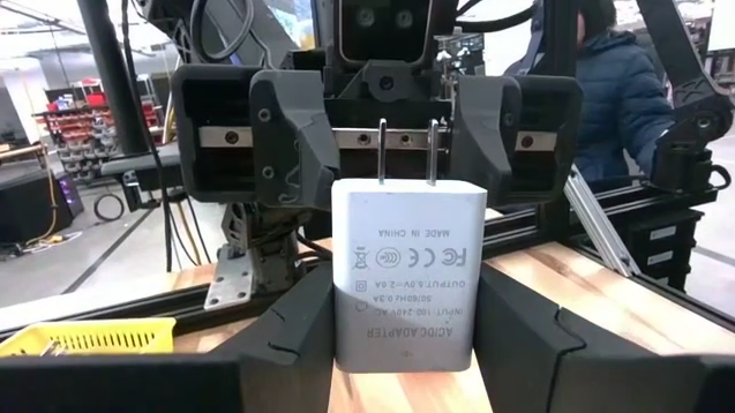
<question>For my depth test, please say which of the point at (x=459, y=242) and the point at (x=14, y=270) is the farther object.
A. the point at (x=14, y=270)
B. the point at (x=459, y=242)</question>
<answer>A.</answer>
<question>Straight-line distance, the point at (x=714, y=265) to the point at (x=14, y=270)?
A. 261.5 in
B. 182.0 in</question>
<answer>B.</answer>
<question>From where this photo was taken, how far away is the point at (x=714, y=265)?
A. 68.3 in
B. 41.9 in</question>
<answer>A.</answer>
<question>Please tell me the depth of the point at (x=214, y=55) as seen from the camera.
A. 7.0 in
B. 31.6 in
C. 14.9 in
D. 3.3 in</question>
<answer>C.</answer>
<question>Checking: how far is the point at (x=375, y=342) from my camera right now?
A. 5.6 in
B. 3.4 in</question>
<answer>B.</answer>
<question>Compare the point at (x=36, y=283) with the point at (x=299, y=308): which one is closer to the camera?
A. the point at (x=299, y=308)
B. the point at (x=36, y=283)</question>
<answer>A.</answer>
